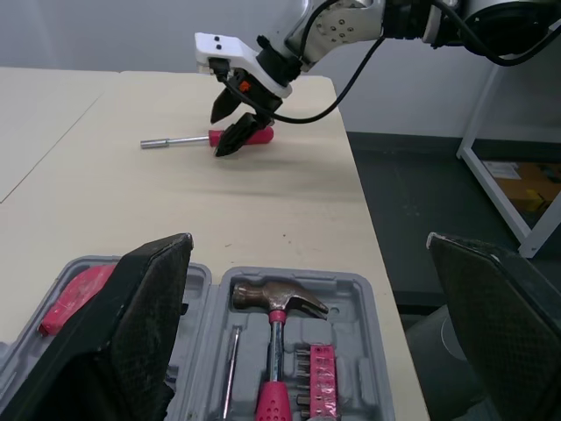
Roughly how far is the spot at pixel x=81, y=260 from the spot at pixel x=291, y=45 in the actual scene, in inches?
Approximately 11.3 inches.
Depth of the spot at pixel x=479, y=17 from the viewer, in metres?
I'd estimate 0.290 metres.
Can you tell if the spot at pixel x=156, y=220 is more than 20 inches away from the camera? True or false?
False.
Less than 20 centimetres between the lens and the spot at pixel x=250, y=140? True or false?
False.
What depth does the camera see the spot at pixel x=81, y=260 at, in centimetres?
The depth is 27.6 centimetres.
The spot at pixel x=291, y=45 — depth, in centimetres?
Depth: 36.1 centimetres.
